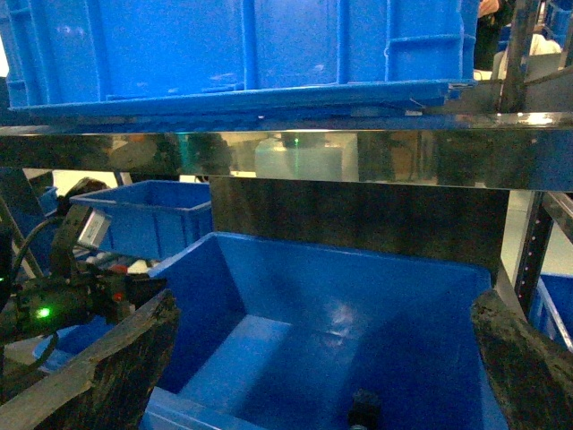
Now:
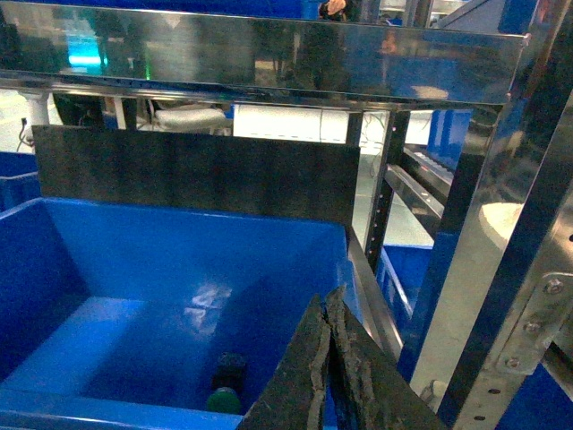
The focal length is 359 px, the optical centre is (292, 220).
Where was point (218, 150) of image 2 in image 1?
[357, 194]
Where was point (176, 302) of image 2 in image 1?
[317, 328]
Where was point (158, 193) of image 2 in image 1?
[304, 230]
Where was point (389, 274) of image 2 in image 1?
[546, 309]
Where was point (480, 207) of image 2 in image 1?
out of view
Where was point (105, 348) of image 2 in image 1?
[259, 365]
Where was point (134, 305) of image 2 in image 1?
[282, 327]
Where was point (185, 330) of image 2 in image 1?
[325, 356]
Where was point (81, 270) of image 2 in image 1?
[240, 293]
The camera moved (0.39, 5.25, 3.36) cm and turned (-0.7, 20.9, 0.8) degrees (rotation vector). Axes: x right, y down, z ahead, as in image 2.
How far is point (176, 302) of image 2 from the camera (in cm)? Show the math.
Same point in image 1: (317, 328)
Lens distortion: small
With the camera's turn undone = (317, 328) rotated by (0.7, -20.9, -0.8) degrees = (185, 328)
Shift in y = 328 − 302 = 26 px
Pixels from centre = 328 − 220 = 108 px
Depth = (focal length × move down − pixels from centre × move ahead) / shift = (359 × 5.25 − 108 × 3.36) / 26 = (1884.75 − 362.88) / 26 = 1521.87 / 26 = 58.5 cm
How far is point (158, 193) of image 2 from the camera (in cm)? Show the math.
Same point in image 1: (304, 230)
Lens distortion: small
With the camera's turn undone = (304, 230) rotated by (0.7, -20.9, -0.8) degrees = (169, 227)
Shift in y = 227 − 193 = 34 px
Pixels from centre = 227 − 220 = 7 px
Depth = (focal length × move down − pixels from centre × move ahead) / shift = (359 × 5.25 − 7 × 3.36) / 34 = (1884.75 − 23.52) / 34 = 1861.23 / 34 = 54.7 cm
